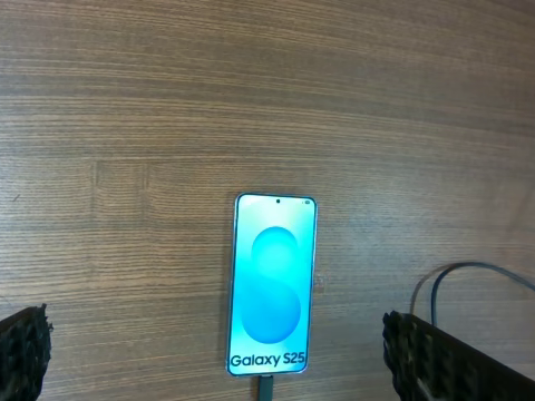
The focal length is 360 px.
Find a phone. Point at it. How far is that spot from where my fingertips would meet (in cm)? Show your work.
Where the fingertips would meet: pixel (220, 329), depth ≈ 9.5 cm
Phone: pixel (274, 217), depth ≈ 29.3 cm
Ahead = object depth − fingertip depth = 29.3 − 9.5 = 19.8 cm
Right of the fingertips ≈ 4.1 cm
Down from the fingertips ≈ -2.1 cm
Distance = √(ahead² + right² + down²) = √(19.8² + 4.1² + (-2.1)²) = 20.3 cm
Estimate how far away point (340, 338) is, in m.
0.319
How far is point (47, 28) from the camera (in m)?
0.257
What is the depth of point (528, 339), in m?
0.380
